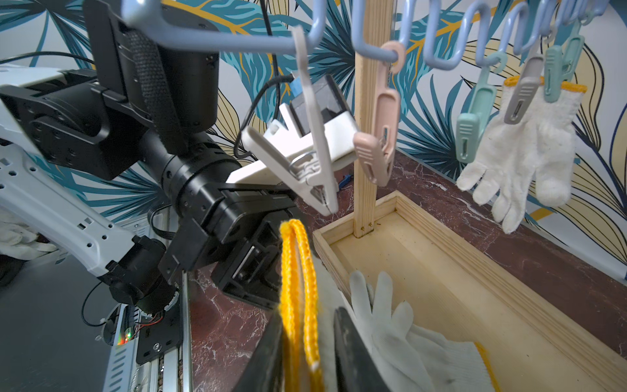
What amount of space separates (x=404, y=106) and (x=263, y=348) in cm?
80.2

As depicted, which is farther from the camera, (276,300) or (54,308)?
(54,308)

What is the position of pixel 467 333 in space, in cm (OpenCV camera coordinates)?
(25.2, 20.6, 34.8)

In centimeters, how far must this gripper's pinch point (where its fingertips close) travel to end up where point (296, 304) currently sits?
1.5

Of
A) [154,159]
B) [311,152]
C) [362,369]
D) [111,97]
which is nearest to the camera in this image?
[362,369]

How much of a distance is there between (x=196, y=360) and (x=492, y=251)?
59.0 cm

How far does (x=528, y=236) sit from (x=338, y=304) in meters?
0.589

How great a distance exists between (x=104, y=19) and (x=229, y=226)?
133mm

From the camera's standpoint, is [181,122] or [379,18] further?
[379,18]

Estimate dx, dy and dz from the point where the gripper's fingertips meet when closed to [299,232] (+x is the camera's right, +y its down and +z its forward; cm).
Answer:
(-0.5, -3.3, 1.0)

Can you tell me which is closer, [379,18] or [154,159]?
[154,159]

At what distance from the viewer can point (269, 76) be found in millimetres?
614

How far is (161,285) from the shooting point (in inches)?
15.76

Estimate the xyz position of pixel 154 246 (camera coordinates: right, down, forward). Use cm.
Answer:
(-26.8, 8.8, 38.6)

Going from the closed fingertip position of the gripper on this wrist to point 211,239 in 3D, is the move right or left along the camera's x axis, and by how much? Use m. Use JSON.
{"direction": "left", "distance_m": 0.057}

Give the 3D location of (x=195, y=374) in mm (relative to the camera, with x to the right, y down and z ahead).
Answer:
(-181, 272, 354)

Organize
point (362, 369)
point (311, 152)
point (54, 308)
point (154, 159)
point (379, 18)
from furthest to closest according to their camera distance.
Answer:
1. point (54, 308)
2. point (379, 18)
3. point (154, 159)
4. point (311, 152)
5. point (362, 369)

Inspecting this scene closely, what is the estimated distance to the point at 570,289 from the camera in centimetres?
38.4

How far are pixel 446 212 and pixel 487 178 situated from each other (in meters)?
0.293

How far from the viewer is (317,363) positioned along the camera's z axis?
0.071 metres

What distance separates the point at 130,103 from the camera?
15.2 centimetres

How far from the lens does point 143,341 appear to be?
38.9cm

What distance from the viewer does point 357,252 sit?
18.90 inches

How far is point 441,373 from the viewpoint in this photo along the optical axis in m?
0.303

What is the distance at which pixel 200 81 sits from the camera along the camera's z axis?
0.477ft

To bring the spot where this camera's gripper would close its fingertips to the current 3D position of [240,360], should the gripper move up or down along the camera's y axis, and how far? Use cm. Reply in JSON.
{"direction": "down", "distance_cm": 20.4}

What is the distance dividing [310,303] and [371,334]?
280 millimetres
